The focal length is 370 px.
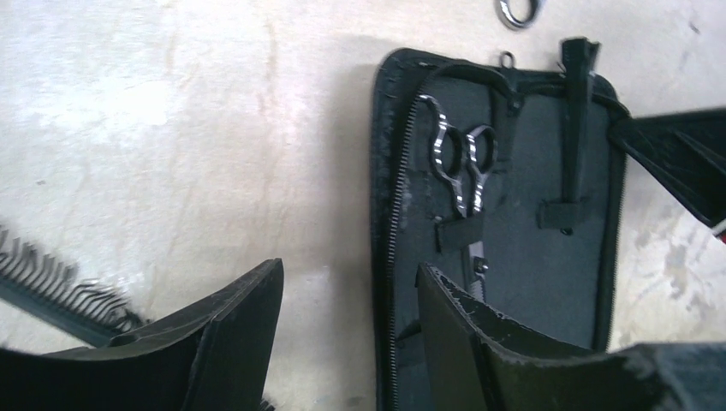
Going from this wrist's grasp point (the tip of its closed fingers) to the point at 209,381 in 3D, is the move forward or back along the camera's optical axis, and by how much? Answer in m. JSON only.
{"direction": "back", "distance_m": 0.072}

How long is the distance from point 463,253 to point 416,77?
0.10 meters

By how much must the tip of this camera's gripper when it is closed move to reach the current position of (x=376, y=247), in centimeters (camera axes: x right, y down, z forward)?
(1.2, -0.5, 3.0)

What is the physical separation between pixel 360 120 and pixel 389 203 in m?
0.05

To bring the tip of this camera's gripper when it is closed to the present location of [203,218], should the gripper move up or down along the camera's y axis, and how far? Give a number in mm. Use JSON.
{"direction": "up", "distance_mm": 20}

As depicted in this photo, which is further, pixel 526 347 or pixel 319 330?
pixel 319 330

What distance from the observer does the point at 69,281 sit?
0.15 metres

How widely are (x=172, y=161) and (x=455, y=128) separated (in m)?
0.14

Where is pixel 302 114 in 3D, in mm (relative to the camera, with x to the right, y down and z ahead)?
(-31, -45, 174)

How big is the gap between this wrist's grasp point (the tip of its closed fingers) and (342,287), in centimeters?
5.2

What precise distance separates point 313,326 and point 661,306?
0.28 metres

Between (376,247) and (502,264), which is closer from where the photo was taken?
(376,247)

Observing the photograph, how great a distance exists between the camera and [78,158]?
0.15m

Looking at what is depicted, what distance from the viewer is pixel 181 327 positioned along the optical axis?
80 millimetres

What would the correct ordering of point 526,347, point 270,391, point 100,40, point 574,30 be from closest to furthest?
point 526,347, point 100,40, point 270,391, point 574,30

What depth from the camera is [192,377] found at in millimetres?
69

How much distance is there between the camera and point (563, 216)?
22.8 centimetres

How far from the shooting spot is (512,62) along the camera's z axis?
207mm

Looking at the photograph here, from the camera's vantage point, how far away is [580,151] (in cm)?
22.1

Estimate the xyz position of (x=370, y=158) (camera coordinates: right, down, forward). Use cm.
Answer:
(0.1, -2.6, 18.9)

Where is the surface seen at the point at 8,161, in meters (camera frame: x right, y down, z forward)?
(-0.139, -0.018, 0.140)

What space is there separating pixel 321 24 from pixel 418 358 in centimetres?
17.5

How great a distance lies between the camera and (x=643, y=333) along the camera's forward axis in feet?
0.96

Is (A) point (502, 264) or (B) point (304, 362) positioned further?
(A) point (502, 264)

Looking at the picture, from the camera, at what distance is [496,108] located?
0.658 feet

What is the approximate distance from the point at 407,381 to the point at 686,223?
25.9cm

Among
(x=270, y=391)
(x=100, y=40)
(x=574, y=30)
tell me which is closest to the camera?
(x=100, y=40)
